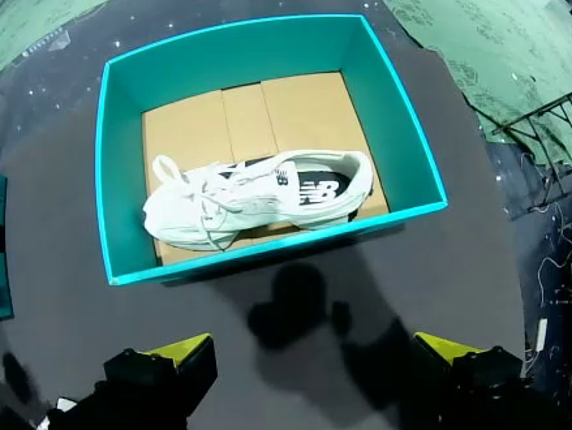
I wonder if pixel [121, 180] is further away from the camera than the shoebox @ [283, 243].
Answer: Yes.
Give me the range from the camera to pixel [267, 395].
Answer: 13 inches.
What's the distance from my viewpoint to pixel [358, 104]?
Answer: 16 inches.
Is the gap between the camera and pixel [87, 177] smaller than 31 inches?
Answer: Yes.
Work out whether pixel [205, 209] or pixel [493, 287] is the more distant one.
Answer: Pixel [493, 287].
